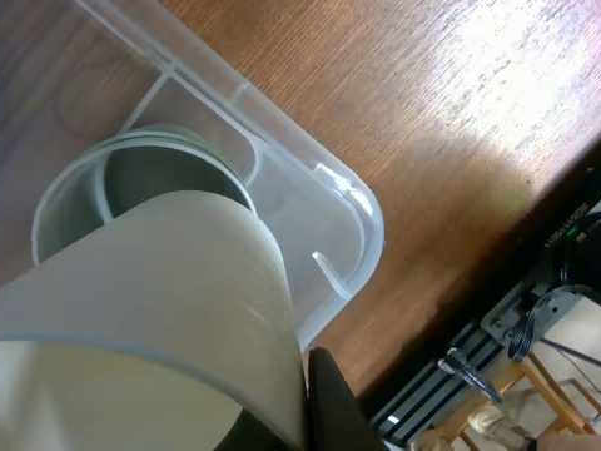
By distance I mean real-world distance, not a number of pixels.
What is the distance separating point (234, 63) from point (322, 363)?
0.639ft

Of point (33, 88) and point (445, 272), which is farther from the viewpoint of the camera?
point (445, 272)

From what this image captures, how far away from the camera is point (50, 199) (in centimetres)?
23.2

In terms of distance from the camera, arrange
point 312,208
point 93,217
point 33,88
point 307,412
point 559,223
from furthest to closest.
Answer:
1. point 559,223
2. point 312,208
3. point 93,217
4. point 33,88
5. point 307,412

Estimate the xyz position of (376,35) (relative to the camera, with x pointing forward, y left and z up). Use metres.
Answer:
(0.243, -0.046, 0.114)

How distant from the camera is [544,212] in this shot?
1.069 ft

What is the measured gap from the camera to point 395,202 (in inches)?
11.42

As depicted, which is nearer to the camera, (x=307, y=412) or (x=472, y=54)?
(x=307, y=412)

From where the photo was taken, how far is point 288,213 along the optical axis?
10.77 inches

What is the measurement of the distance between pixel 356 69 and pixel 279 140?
0.064 meters

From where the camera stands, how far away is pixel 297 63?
0.239 m

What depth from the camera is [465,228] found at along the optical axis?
314 mm

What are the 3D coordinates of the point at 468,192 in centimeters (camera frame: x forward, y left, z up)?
(30.2, -12.6, 2.5)

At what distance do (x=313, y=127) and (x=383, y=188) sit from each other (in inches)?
2.66

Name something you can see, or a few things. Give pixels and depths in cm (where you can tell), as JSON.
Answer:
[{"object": "grey-green bowl", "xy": [129, 176], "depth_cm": 23.9}, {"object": "cream bowl", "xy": [118, 327]}]

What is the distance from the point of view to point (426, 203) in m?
0.296

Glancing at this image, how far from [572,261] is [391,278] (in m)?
0.139

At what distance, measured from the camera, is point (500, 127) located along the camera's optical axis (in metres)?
0.287
